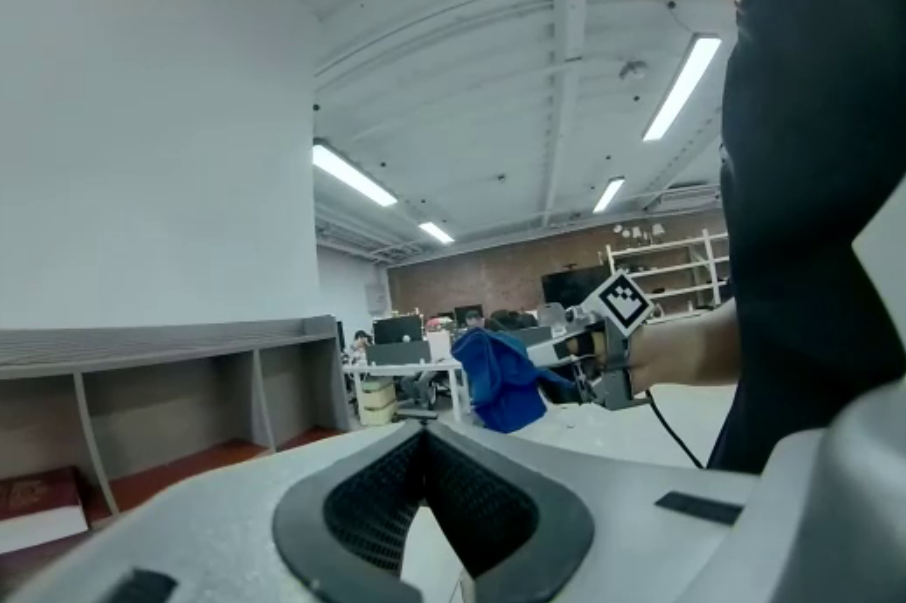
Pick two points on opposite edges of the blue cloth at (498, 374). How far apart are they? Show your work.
Actual span ≈ 13.1 cm
Edge pixels: (461, 337), (539, 415)
Apparent span = √((539 − 461)² + (415 − 337)²) = 110 px
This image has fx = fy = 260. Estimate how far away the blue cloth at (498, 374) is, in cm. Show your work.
Depth = focal length × actual span / apparent span = 260 × 13.1 / 110 = 31.0 cm
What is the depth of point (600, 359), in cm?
27.3
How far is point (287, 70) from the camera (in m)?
0.79
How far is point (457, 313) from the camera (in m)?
4.55
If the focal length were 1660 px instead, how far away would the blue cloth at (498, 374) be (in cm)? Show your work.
Depth = focal length × actual span / apparent span = 1660 × 13.1 / 110 = 197.7 cm
